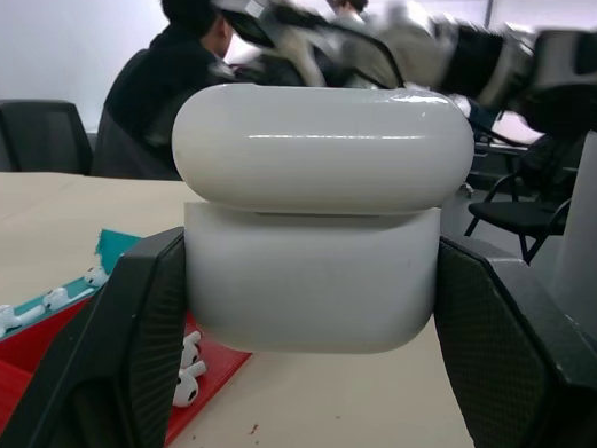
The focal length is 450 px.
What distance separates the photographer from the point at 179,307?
3.34 inches

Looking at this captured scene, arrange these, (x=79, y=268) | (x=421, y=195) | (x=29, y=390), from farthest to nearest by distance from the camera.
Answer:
(x=79, y=268) → (x=421, y=195) → (x=29, y=390)

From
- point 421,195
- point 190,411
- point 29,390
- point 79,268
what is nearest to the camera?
point 29,390

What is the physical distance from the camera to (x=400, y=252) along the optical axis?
0.277 ft

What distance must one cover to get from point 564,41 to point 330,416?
0.317 m

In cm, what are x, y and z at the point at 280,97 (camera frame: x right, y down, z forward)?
(-0.3, -2.3, 8.1)

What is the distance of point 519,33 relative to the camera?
35.5cm

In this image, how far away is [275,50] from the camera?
29.4cm

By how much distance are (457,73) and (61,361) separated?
1.192 feet

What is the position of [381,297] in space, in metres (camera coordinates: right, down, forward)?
(0.015, 0.014, 0.085)

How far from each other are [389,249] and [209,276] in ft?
0.111

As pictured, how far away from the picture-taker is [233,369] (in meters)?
0.238

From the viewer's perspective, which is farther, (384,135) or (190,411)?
(190,411)

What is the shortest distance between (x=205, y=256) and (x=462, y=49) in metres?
0.333

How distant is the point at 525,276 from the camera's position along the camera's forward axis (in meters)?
0.073

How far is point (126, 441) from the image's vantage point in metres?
0.064

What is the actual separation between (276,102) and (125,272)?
0.039 meters

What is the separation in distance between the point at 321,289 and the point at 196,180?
0.030 meters

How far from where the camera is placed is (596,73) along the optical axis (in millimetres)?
329

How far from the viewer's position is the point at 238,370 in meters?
0.241

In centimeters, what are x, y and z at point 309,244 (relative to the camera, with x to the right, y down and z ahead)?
(0.2, 0.4, 8.4)

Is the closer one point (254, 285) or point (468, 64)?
point (254, 285)

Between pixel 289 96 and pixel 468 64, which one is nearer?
pixel 289 96
